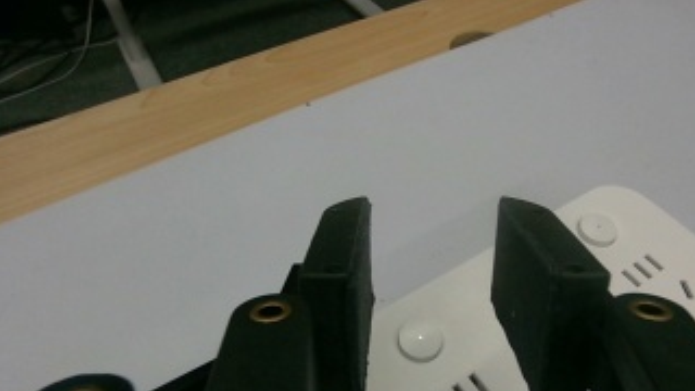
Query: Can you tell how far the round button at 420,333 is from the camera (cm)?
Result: 15.3
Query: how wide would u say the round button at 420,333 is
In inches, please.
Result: 0.5
